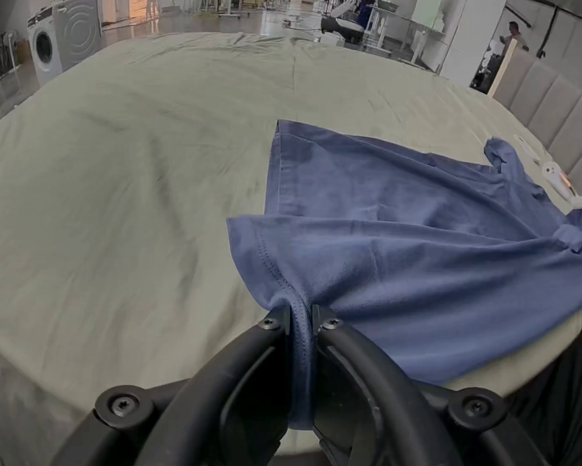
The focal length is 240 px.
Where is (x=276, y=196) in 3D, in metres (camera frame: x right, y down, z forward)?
(-0.015, -0.037, 0.241)

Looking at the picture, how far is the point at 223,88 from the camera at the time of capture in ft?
1.281

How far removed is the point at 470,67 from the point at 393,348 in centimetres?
326.0

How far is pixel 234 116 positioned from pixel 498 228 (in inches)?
16.18

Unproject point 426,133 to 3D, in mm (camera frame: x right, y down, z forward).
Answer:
(272, -192, 403)

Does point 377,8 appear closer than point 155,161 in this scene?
No

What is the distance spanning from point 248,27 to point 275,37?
11.764 feet

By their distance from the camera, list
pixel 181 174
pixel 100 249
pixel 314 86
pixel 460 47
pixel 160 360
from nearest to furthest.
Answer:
pixel 160 360
pixel 100 249
pixel 181 174
pixel 314 86
pixel 460 47

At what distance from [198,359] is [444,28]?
4372 mm

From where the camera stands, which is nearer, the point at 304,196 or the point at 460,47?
the point at 304,196

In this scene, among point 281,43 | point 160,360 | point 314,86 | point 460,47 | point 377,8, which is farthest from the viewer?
point 377,8

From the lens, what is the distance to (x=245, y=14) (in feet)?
12.443

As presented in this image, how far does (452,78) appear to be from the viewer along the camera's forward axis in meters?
2.212

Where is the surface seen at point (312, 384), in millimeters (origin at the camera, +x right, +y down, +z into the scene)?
(8, 62, 86)

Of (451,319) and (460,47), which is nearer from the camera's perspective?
(451,319)

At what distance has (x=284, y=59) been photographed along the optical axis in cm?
53.4

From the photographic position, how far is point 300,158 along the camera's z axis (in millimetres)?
270

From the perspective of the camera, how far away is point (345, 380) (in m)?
0.070

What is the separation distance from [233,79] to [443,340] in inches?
21.15

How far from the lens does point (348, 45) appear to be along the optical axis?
2.771 metres

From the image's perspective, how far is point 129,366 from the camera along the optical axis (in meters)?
0.141

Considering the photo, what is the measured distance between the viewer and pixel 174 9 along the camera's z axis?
3791 mm

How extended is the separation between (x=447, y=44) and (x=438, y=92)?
10.485 feet
